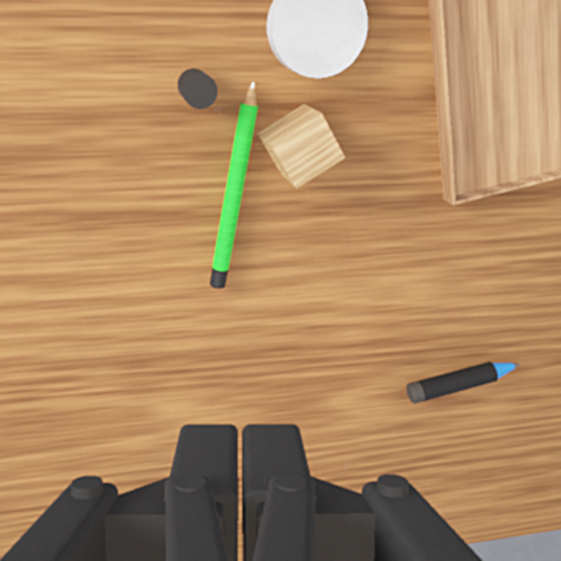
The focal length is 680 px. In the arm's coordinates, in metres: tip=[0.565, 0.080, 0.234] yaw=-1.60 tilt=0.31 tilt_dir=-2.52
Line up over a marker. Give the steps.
Marker: pixel (457, 381)
Spot straight below the gripper: (139, 138)
Error right in the picture ≈ 0.231 m
Error up in the picture ≈ -0.193 m
Picture right, in the arm's axes = (cos(yaw), sin(yaw)) = (cos(-1.60), sin(-1.60)) = (-0.029, -1.000)
Picture up, in the arm's axes = (-sin(yaw), cos(yaw)) = (1.000, -0.029)
Move = error right * picture right + error up * picture up = 0.231 * (-0.029, -1.000) + (-0.193) * (1.000, -0.029) = (-0.200, -0.225) m
New position = tip + move = (0.565, 0.080) + (-0.200, -0.225) = (0.365, -0.145) m
Length of the move = sqrt((-0.200)^2 + (-0.225)^2) = 0.301 m
Lined up before the move (within 0.02 m)? 0.301 >= 0.02, so no
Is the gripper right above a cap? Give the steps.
Cap: pixel (197, 88)
Spot straight below the gripper: (139, 138)
Error right in the picture ≈ 0.033 m
Error up in the picture ≈ 0.034 m
Picture right, in the arm's axes = (cos(yaw), sin(yaw)) = (cos(-1.60), sin(-1.60)) = (-0.029, -1.000)
Picture up, in the arm's axes = (-sin(yaw), cos(yaw)) = (1.000, -0.029)
Move = error right * picture right + error up * picture up = 0.033 * (-0.029, -1.000) + 0.034 * (1.000, -0.029) = (0.033, -0.034) m
New position = tip + move = (0.565, 0.080) + (0.033, -0.034) = (0.598, 0.046) m
Length of the move = sqrt(0.033^2 + (-0.034)^2) = 0.047 m
Lined up (within 0.02 m)? 0.047 >= 0.02, so no
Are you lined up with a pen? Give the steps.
Pen: pixel (234, 188)
Spot straight below the gripper: (139, 138)
Error right in the picture ≈ 0.058 m
Error up in the picture ≈ -0.032 m
Picture right, in the arm's axes = (cos(yaw), sin(yaw)) = (cos(-1.60), sin(-1.60)) = (-0.029, -1.000)
Picture up, in the arm's axes = (-sin(yaw), cos(yaw)) = (1.000, -0.029)
Move = error right * picture right + error up * picture up = 0.058 * (-0.029, -1.000) + (-0.032) * (1.000, -0.029) = (-0.034, -0.057) m
New position = tip + move = (0.565, 0.080) + (-0.034, -0.057) = (0.531, 0.023) m
Length of the move = sqrt((-0.034)^2 + (-0.057)^2) = 0.066 m
Lined up (within 0.02 m)? 0.066 >= 0.02, so no
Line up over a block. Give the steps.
Block: pixel (301, 146)
Spot straight below the gripper: (139, 138)
Error right in the picture ≈ 0.094 m
Error up in the picture ≈ 0.000 m
Picture right, in the arm's axes = (cos(yaw), sin(yaw)) = (cos(-1.60), sin(-1.60)) = (-0.029, -1.000)
Picture up, in the arm's axes = (-sin(yaw), cos(yaw)) = (1.000, -0.029)
Move = error right * picture right + error up * picture up = 0.094 * (-0.029, -1.000) + 0.000 * (1.000, -0.029) = (-0.003, -0.094) m
New position = tip + move = (0.565, 0.080) + (-0.003, -0.094) = (0.562, -0.014) m
Length of the move = sqrt((-0.003)^2 + (-0.094)^2) = 0.094 m
Lined up before the move (within 0.02 m)? 0.094 >= 0.02, so no
